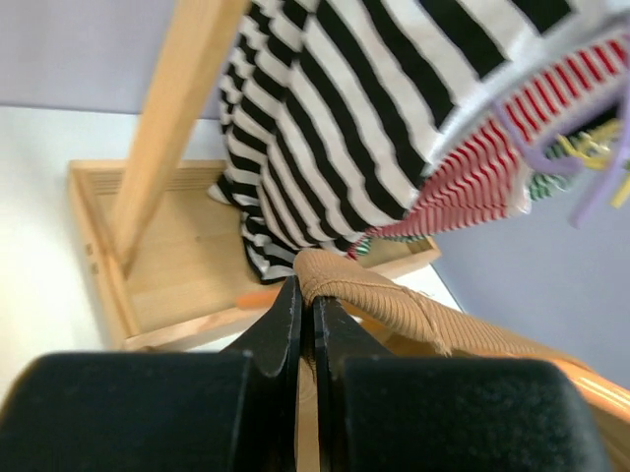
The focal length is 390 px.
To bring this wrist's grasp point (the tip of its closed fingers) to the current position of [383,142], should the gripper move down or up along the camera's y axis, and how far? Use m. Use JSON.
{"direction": "up", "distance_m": 0.097}

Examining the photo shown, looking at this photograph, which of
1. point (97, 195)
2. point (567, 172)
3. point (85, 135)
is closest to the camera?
point (567, 172)

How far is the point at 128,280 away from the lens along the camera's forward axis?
432 mm

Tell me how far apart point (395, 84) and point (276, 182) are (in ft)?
0.59

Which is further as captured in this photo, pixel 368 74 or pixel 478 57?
pixel 368 74

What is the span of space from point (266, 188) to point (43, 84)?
31.6cm

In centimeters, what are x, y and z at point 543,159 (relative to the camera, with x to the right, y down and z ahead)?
(14.5, -5.1, 24.3)

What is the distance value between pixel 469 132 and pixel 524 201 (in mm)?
136

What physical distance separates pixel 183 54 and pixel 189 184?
1.062ft

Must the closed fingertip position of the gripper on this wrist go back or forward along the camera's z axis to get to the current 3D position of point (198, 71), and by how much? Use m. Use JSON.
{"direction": "forward", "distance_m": 0.082}

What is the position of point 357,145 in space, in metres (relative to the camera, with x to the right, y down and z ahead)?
(0.035, -0.080, 0.324)

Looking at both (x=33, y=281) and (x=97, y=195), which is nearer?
(x=33, y=281)

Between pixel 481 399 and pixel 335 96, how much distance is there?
1.105 ft

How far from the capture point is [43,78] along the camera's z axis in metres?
0.47

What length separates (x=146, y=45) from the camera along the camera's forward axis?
1.639 feet

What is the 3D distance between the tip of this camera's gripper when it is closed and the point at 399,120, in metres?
0.19

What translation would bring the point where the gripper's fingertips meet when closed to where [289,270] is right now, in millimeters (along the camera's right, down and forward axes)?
(-34, 23, 368)

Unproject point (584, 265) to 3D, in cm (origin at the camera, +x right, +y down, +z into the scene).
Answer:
(46.8, 4.4, 66.3)

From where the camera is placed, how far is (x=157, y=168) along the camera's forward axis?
0.29m

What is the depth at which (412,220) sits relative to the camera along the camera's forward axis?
46.1 cm

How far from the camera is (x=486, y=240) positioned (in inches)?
30.61

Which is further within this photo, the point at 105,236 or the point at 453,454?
the point at 105,236

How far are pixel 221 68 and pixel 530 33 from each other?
18.7 cm

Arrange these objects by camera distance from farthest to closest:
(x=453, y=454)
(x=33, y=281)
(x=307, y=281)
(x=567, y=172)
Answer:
(x=33, y=281) → (x=567, y=172) → (x=307, y=281) → (x=453, y=454)

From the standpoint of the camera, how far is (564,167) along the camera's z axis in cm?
23.5

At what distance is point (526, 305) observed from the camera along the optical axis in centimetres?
74.1

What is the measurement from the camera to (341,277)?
13.5 centimetres
